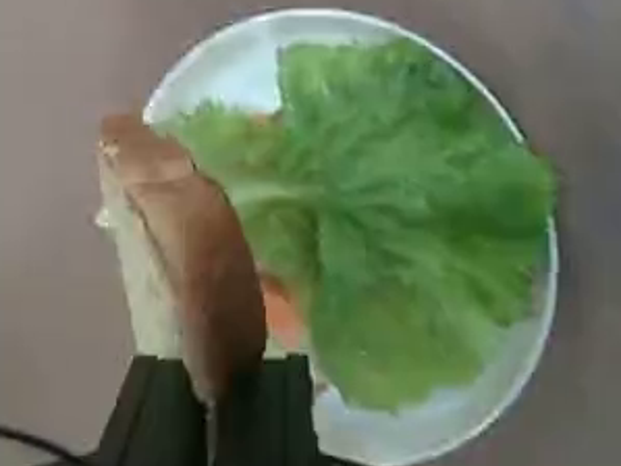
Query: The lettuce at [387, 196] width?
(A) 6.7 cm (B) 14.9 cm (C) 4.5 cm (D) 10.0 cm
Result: D
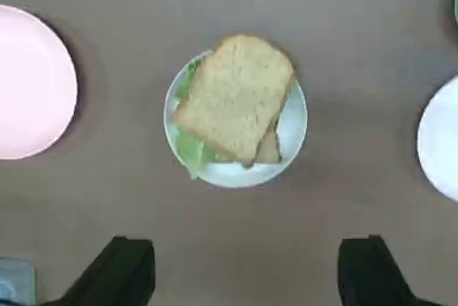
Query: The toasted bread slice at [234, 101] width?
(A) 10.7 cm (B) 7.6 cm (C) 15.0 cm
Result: A
